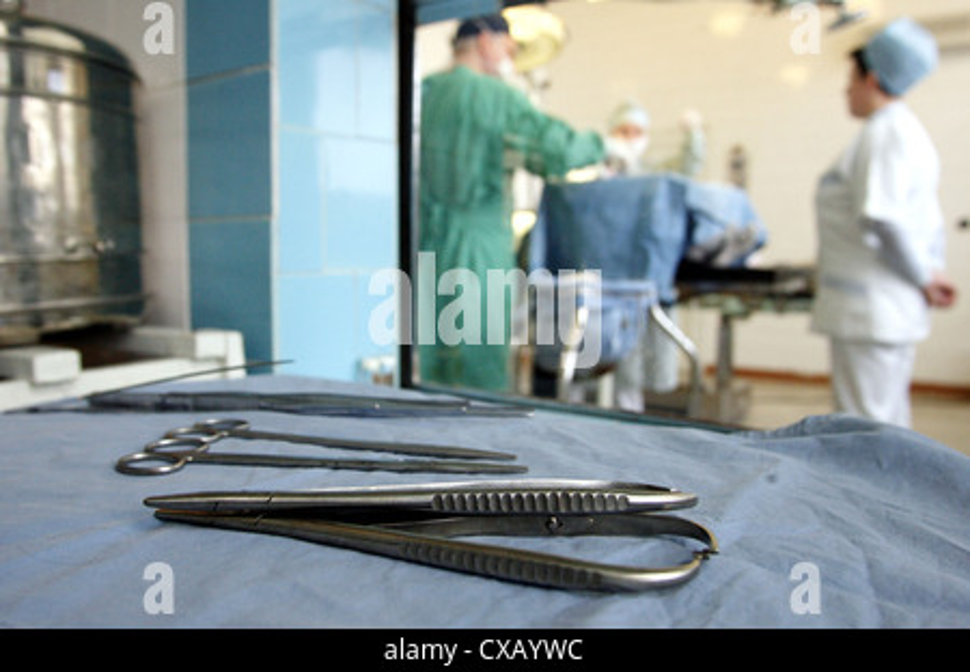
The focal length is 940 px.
How wide does the person in white coat measure?
Answer:
1.4 feet
Checking: how far is the blue surgical cap at (902, 54) from my camera right now?
Answer:
10.0 feet
Does the width of the blue surgical cap at (902, 54) exceed 0.3 feet? (Y/N)
Answer:
Y
Would the surgeon in green scrubs go between two walls 4 feet apart? (Y/N)
Answer:
Y
Confirm or deny: the white trousers is wider than 0.7 feet. (Y/N)
Answer:
Y
What depth would a depth sensor at the camera report for the white trousers?
Answer:
10.4 feet
